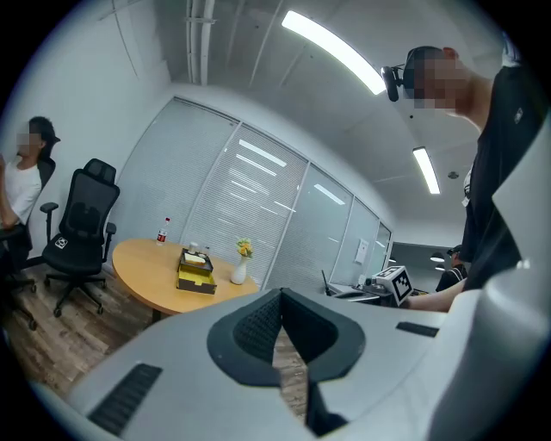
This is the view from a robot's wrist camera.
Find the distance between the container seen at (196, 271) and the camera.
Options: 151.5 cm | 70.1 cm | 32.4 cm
70.1 cm

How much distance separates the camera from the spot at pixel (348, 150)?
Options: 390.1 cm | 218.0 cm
218.0 cm

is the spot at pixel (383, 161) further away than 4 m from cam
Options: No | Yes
No

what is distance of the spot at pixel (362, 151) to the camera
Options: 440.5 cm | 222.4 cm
222.4 cm

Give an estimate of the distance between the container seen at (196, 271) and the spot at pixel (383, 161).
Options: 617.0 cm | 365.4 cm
365.4 cm

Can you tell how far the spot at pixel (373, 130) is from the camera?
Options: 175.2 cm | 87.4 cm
175.2 cm

